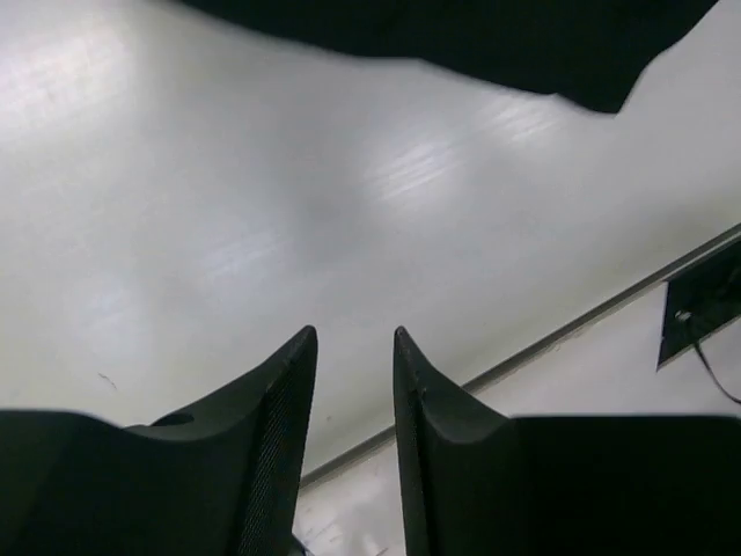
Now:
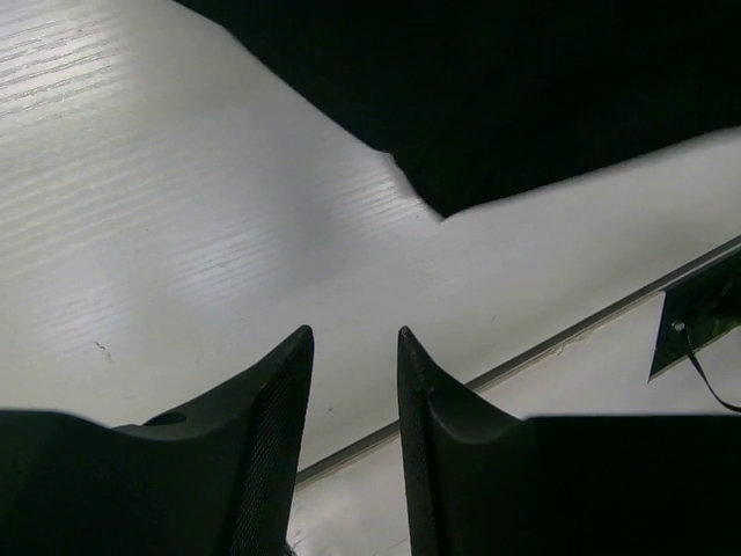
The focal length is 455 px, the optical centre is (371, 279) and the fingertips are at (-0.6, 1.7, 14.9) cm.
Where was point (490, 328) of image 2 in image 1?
[489, 327]
